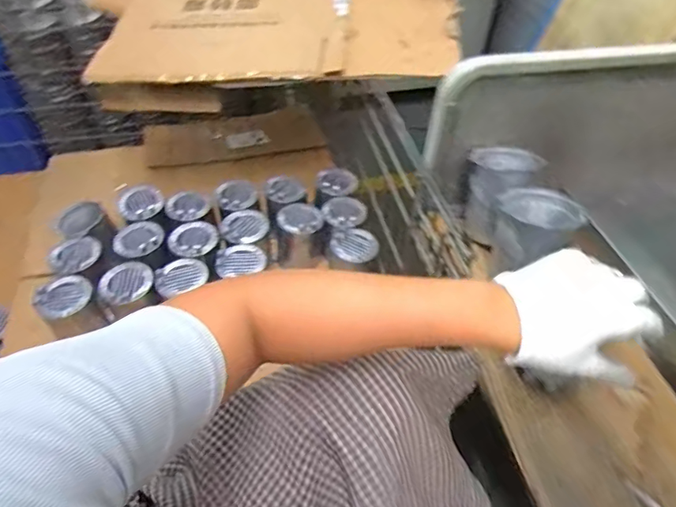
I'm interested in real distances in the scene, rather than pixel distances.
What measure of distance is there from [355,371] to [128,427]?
232 millimetres

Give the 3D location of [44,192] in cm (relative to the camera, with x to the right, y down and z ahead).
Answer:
(-78.7, -16.4, 134.4)

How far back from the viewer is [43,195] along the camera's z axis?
1345mm

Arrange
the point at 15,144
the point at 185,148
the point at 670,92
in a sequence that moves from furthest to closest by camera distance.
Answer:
the point at 15,144 > the point at 185,148 > the point at 670,92

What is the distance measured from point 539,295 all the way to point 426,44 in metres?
0.671

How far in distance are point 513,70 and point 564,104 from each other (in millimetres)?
112

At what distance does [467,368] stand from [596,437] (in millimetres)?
156

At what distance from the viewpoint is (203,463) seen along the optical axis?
1.452ft

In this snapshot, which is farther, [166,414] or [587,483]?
[587,483]

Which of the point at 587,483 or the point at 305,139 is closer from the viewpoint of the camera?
the point at 587,483

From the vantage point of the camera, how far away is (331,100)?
1595 mm

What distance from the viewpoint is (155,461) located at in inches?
11.29

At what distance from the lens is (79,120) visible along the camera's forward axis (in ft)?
5.395

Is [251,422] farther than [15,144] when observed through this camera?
No

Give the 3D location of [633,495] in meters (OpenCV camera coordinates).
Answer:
(0.283, 0.231, 0.479)

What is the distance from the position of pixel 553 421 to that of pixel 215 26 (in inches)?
36.54

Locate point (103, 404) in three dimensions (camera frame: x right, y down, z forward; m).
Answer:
(-0.118, 0.076, 0.253)

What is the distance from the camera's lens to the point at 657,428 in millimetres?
523

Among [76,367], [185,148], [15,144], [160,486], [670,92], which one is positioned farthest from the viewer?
[15,144]

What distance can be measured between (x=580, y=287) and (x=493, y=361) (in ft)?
0.574

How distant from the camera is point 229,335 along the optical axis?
37.3 cm

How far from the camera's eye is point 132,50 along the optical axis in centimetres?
96.5

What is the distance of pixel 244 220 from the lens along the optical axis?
38.07 inches
